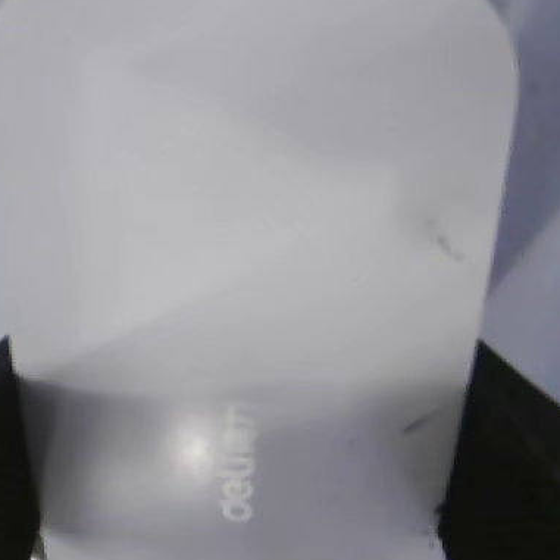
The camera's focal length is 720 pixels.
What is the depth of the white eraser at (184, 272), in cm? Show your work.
Actual span ≈ 6.0 cm
Opposite edges: (5, 272), (488, 272)
Apparent span = 488 − 5 = 483 px
Depth = focal length × actual span / apparent span = 720 × 6.0 / 483 = 8.9 cm
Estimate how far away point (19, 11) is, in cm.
8.0
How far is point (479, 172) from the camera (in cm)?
8.5
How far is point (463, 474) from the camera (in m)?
0.096
